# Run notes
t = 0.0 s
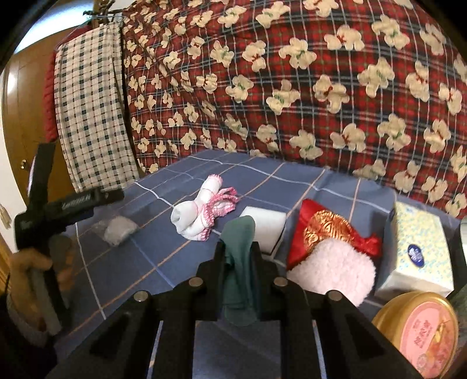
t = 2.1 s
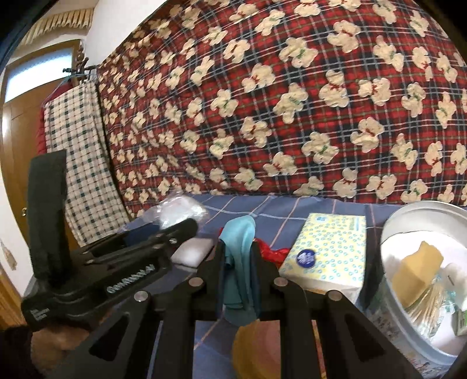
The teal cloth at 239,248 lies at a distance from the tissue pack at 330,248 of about 13.0 centimetres.
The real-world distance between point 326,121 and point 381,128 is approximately 12.1 centimetres.
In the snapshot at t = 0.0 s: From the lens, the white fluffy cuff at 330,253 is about 13.6 centimetres away.
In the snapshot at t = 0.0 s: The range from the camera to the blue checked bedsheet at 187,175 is 39.8 centimetres.
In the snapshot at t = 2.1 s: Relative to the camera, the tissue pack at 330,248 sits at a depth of 17.9 centimetres.
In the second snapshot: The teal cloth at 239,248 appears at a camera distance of 10.7 centimetres.
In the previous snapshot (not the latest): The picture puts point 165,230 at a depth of 25.0 centimetres.
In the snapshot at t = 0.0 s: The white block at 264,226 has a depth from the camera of 19.9 centimetres.
